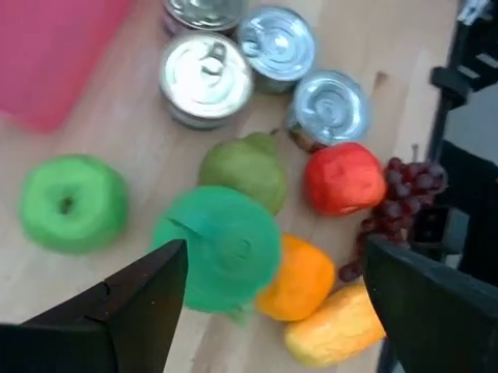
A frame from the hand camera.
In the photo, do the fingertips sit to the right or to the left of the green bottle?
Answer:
Right
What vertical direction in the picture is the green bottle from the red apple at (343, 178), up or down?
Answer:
Down
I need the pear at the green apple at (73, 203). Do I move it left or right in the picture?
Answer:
Left
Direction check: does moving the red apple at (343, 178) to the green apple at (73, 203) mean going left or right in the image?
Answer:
Left
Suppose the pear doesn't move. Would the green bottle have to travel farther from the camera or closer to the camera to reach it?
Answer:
Farther
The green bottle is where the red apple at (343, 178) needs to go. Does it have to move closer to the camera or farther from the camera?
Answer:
Closer
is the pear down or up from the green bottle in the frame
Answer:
Up
